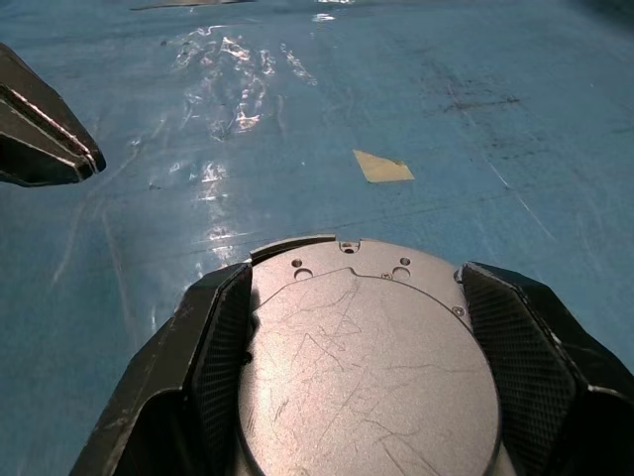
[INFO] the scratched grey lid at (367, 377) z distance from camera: 8.1 centimeters
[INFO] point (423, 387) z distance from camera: 7.9 centimeters
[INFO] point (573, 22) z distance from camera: 34.6 centimeters
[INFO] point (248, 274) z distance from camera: 10.0 centimeters
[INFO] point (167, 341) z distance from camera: 6.9 centimeters
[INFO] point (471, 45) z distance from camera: 31.1 centimeters
